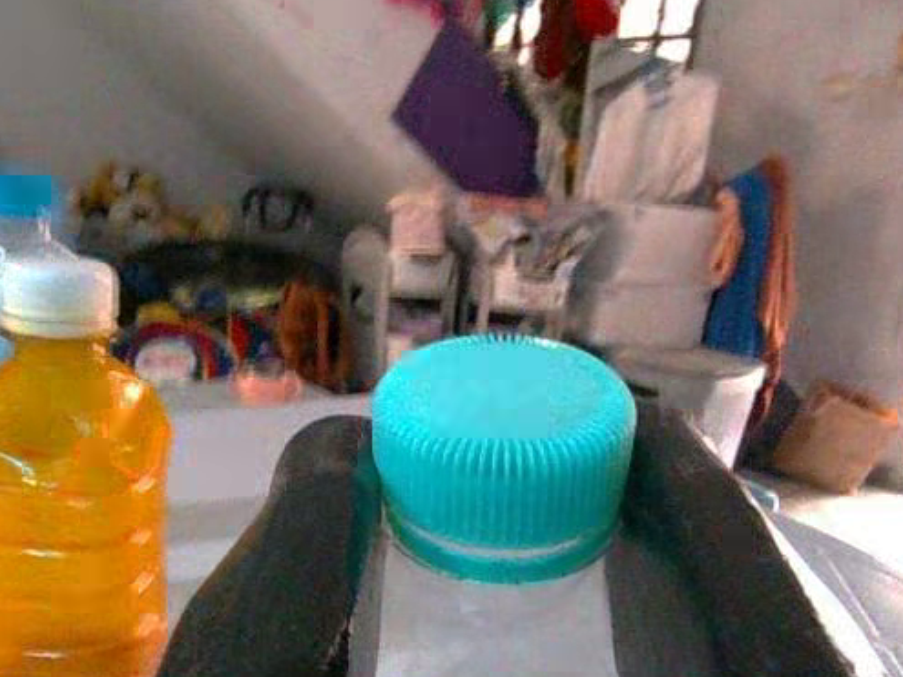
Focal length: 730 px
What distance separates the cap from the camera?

7.4 cm

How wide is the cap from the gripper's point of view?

2.9 cm

